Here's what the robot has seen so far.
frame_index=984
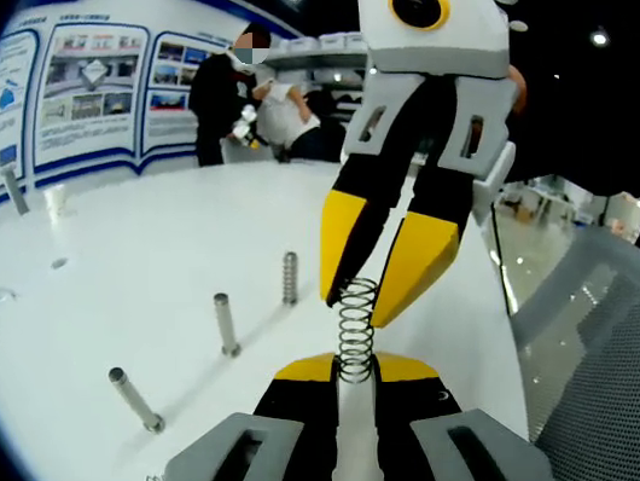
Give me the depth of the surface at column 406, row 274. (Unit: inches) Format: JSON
{"answer_in": 3.4}
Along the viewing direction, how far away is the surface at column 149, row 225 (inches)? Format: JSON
{"answer_in": 16.7}
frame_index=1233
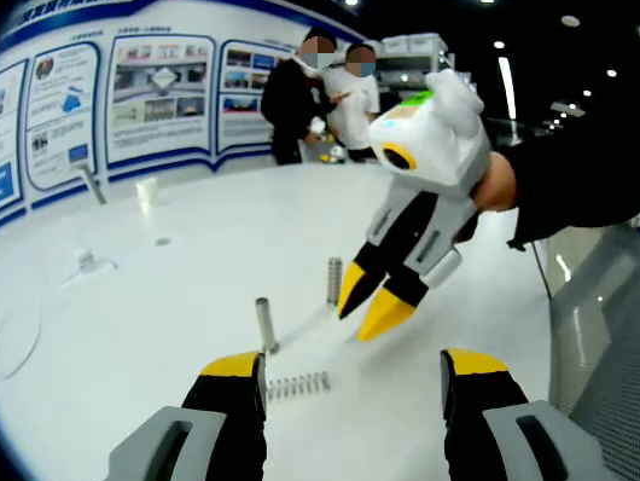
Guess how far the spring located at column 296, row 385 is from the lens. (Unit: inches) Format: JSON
{"answer_in": 7.4}
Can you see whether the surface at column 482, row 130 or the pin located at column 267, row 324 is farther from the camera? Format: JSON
{"answer": "pin located at column 267, row 324"}
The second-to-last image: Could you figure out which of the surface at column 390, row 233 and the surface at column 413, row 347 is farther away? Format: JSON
{"answer": "surface at column 390, row 233"}
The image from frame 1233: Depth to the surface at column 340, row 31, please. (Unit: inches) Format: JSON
{"answer_in": 97.4}
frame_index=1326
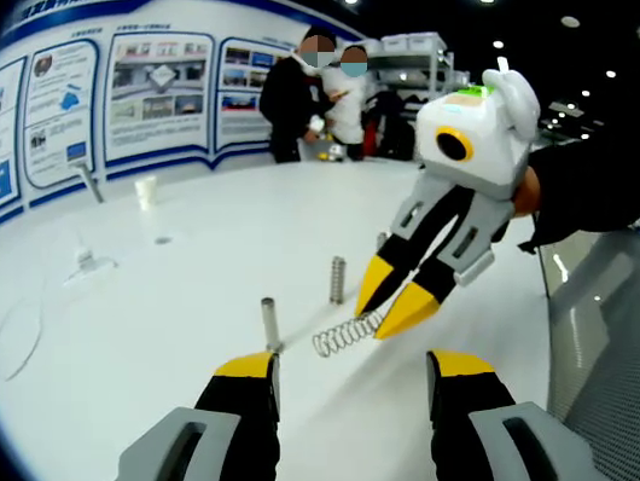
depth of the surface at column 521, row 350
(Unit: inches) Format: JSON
{"answer_in": 7.6}
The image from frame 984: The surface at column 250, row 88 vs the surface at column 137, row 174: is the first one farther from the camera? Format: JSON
{"answer": false}
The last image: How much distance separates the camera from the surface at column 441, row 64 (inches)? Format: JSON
{"answer_in": 76.0}
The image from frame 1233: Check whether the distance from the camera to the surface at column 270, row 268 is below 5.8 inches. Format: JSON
{"answer": false}
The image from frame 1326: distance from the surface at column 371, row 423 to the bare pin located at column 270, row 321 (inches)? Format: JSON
{"answer_in": 4.5}
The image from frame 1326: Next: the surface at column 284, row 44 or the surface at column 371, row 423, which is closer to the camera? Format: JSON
{"answer": "surface at column 371, row 423"}
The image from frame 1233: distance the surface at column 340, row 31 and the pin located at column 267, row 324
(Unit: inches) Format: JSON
{"answer_in": 140.5}
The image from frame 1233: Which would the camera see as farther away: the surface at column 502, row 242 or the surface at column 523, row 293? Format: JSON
{"answer": "surface at column 502, row 242"}
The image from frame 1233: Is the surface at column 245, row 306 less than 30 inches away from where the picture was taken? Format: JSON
{"answer": true}
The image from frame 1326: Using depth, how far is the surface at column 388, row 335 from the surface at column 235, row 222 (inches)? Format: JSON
{"answer_in": 17.4}
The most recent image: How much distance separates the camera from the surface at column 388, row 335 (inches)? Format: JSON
{"answer_in": 6.3}
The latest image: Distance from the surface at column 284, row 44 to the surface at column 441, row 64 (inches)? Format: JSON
{"answer_in": 64.4}
